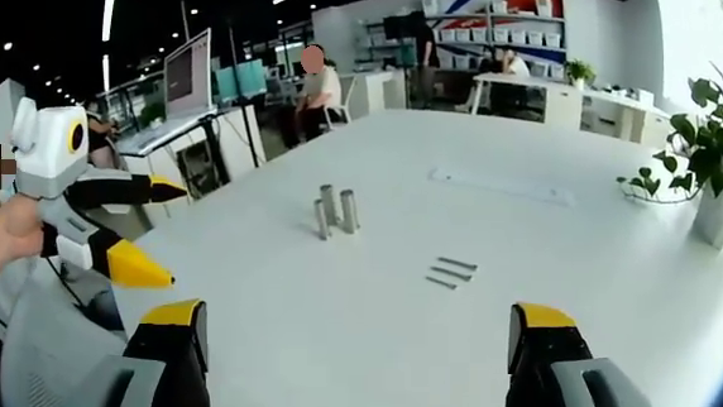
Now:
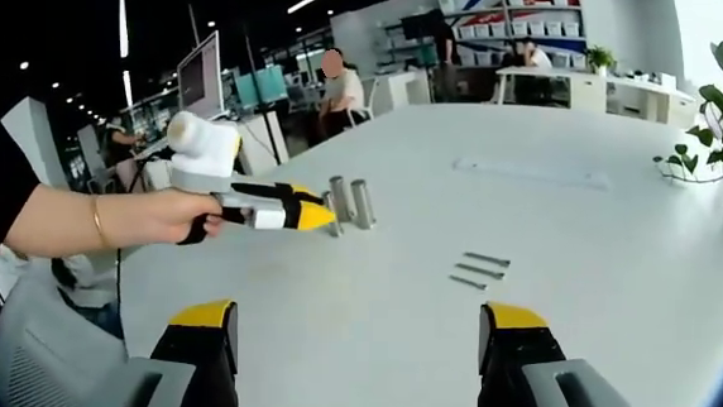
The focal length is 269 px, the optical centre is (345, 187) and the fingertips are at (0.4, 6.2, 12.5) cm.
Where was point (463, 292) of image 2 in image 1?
[437, 293]
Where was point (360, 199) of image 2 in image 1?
[348, 207]
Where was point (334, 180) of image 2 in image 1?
[324, 188]
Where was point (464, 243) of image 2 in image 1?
[437, 249]
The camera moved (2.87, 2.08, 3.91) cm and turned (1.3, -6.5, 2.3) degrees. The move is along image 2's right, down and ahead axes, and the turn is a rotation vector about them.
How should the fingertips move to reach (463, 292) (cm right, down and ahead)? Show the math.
In image 1: (437, 293)
Lens distortion: too large to triangulate
Depth by eye ≈ 22.0 cm
Right of the camera ≈ 11.0 cm
Down from the camera ≈ 9.8 cm
From the fingertips = (right, down, depth) − fingertips = (11.0, 9.8, 22.0) − (0.4, 6.2, 12.5) = (10.6, 3.6, 9.5) cm
Would the fingertips close on that exact spot? no
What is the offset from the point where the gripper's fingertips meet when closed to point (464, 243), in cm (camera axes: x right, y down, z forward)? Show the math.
In image 1: (437, 249)
Lens distortion: too large to triangulate
Depth by eye ≈ 28.0 cm
Right of the camera ≈ 13.5 cm
Down from the camera ≈ 6.3 cm
From the fingertips = (right, down, depth) − fingertips = (13.5, 6.3, 28.0) − (0.4, 6.2, 12.5) = (13.1, 0.1, 15.5) cm
Would the fingertips close on that exact spot? no
